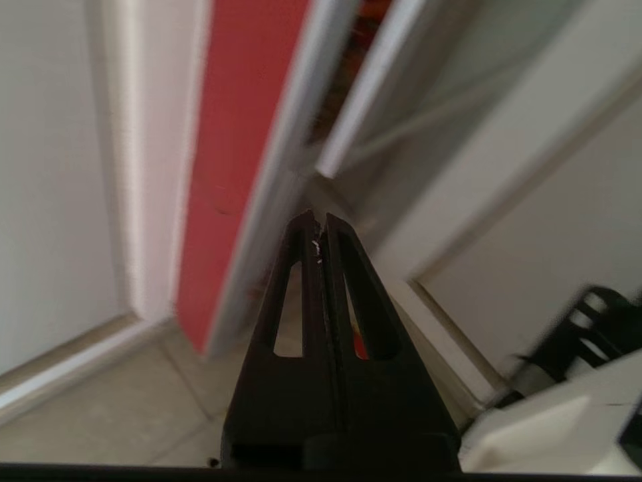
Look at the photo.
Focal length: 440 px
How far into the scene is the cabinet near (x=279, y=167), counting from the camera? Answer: 57.4 cm
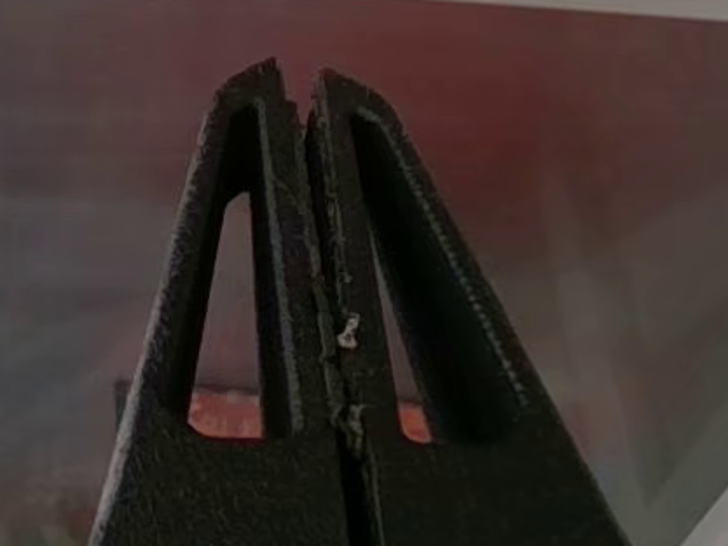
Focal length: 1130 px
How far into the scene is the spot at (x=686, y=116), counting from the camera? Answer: 51.4 cm
